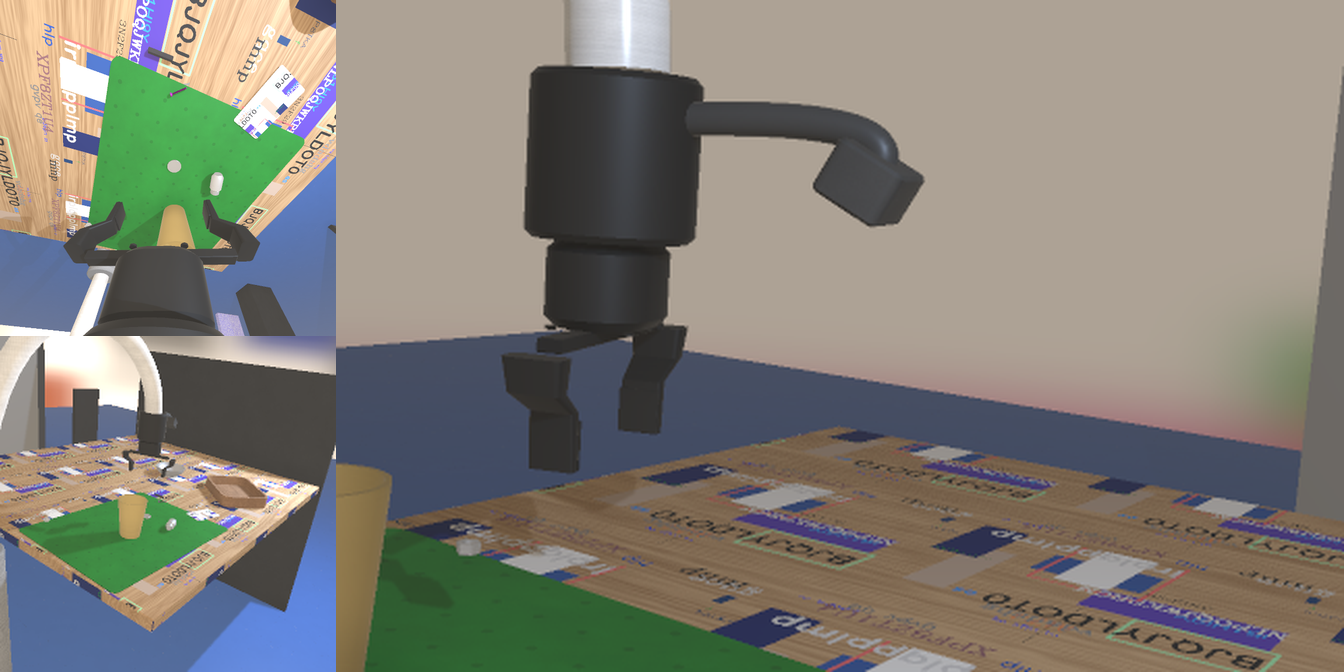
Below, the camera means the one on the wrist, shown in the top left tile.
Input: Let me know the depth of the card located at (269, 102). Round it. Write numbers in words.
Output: Eight inches
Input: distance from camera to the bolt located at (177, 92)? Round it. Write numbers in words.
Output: Eight inches
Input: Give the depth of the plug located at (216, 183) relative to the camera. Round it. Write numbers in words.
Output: Ten inches
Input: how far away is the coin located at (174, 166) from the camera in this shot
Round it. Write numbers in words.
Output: Ten inches
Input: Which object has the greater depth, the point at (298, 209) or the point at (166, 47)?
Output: The point at (298, 209)
